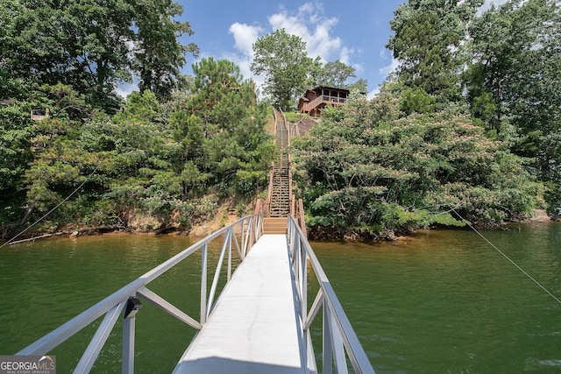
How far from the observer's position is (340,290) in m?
6.35

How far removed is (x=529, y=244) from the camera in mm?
11102

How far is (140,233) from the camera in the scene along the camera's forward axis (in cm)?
1421

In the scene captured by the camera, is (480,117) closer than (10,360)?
No

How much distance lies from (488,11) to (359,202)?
21121 millimetres

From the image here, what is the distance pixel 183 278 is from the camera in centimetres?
726

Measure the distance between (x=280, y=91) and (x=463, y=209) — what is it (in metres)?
29.0

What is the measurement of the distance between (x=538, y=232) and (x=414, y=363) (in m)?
16.0

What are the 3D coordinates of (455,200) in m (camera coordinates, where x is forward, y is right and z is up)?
(12.86, 8.77, -0.66)

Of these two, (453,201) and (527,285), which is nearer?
(527,285)

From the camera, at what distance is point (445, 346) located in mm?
4215

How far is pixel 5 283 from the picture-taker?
6844mm

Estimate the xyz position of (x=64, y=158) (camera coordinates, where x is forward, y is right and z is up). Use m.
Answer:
(12.88, -10.85, 1.45)

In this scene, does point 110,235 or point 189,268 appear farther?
point 110,235

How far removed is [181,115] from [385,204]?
37.9ft

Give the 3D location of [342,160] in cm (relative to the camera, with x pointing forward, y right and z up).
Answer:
(1191, 287, 122)

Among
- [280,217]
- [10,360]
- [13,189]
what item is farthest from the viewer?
[13,189]

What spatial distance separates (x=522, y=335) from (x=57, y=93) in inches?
839

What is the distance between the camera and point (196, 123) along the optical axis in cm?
1399

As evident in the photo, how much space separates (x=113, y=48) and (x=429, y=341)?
26.1 m

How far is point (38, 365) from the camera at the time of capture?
1.19 meters

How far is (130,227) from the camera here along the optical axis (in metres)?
14.5

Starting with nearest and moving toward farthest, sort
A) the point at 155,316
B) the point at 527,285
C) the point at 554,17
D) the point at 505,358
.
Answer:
the point at 505,358 < the point at 155,316 < the point at 527,285 < the point at 554,17
